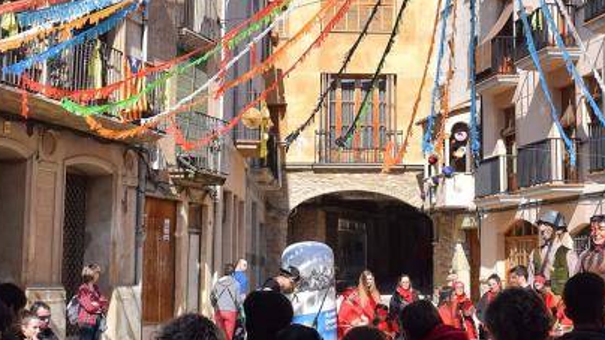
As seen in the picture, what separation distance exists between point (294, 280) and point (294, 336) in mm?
9423

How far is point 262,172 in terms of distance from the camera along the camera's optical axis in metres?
28.8

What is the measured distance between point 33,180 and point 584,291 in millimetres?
12852

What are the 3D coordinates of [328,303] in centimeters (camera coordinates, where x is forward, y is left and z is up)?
(1364, -34, -165)

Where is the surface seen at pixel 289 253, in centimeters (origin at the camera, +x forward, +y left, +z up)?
(1360, 14, -103)

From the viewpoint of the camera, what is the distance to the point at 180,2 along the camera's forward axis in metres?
20.8

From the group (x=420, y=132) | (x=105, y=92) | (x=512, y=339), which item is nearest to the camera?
(x=512, y=339)

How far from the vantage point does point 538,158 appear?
2411 centimetres

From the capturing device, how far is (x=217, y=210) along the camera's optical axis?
23.5 meters

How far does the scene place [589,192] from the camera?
73.7 feet

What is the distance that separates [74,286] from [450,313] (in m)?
8.51

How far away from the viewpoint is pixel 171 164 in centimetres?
2074

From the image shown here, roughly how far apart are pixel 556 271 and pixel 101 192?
8915 mm

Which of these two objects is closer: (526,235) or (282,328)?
(282,328)

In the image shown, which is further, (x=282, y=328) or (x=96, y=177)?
(x=96, y=177)

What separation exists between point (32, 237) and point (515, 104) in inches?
567

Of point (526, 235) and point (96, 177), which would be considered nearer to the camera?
point (96, 177)

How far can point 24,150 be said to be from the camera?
1595cm

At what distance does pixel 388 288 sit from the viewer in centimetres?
3702

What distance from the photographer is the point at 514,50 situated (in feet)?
84.0

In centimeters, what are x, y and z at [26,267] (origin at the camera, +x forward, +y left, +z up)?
(1600, 389, -136)

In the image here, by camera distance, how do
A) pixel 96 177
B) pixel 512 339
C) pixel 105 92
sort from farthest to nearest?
pixel 96 177 > pixel 105 92 > pixel 512 339

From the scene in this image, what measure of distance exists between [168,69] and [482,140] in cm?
1891
